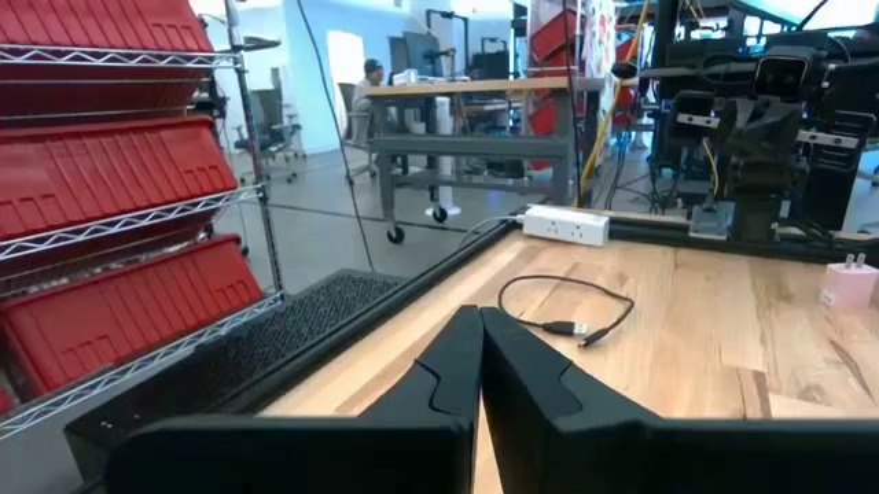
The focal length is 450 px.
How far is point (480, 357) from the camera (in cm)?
7.7
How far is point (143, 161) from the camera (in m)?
1.048
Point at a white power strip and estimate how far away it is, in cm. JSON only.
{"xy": [574, 227], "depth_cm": 71.3}
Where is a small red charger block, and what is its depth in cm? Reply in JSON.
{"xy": [849, 279], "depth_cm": 46.7}
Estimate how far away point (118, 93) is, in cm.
105.1
